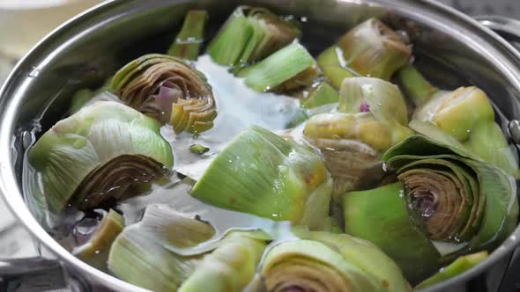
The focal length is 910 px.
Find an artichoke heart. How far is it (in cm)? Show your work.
Location: (99, 156)
Opposite edges: (39, 171), (162, 138)
Span in the image = sqrt((162 - 39)**2 + (171 - 138)**2) = 127 px
Actual span ~ 6.5 cm
Depth = focal length * actual span / span in the image = 910 * 6.5 / 127 = 46.6 cm
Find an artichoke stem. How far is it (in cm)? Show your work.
Location: (189, 36)
Opposite edges: (180, 57), (202, 10)
Span in the image = sqrt((202 - 180)**2 + (57 - 10)**2) = 52 px
Actual span ~ 3.2 cm
Depth = focal length * actual span / span in the image = 910 * 3.2 / 52 = 56.0 cm
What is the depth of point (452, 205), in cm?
44.6
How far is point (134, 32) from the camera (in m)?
0.561
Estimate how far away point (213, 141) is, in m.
0.493
